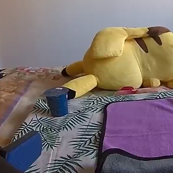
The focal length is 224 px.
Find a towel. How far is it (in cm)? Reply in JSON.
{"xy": [161, 131], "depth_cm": 48.2}
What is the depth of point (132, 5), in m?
1.70
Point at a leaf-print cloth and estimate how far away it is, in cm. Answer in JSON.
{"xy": [65, 128], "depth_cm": 52.9}
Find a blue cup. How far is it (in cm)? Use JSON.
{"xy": [57, 103], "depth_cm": 57.8}
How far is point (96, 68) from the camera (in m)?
0.76
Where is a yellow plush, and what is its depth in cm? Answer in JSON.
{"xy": [134, 62], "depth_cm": 77.7}
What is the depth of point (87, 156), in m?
0.41
